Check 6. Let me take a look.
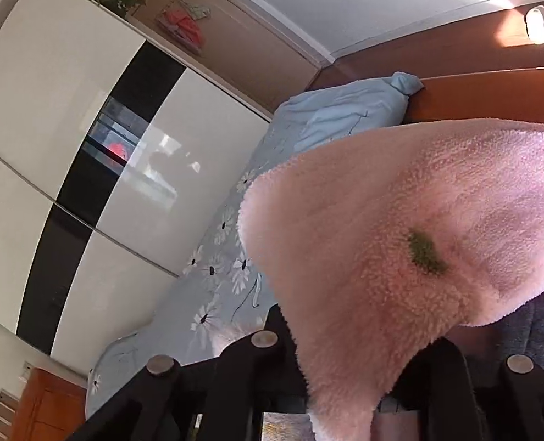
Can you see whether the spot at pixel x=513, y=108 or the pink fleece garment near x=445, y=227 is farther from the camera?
the spot at pixel x=513, y=108

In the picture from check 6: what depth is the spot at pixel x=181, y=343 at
113.9 cm

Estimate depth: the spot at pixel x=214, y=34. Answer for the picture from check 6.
279.0 cm

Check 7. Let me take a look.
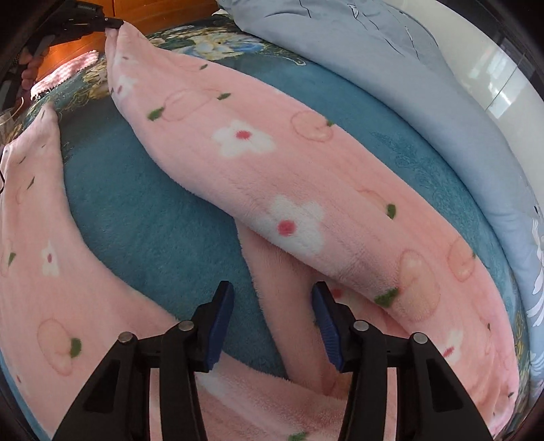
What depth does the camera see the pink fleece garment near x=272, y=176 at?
12.3 cm

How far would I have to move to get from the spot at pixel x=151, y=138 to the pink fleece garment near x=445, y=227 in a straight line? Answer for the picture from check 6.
183.9 cm

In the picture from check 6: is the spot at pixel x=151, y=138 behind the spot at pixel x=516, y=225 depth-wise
yes

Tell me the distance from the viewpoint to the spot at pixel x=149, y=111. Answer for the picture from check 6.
168.1 cm

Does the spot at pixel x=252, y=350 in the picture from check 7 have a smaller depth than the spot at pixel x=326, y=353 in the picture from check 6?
no

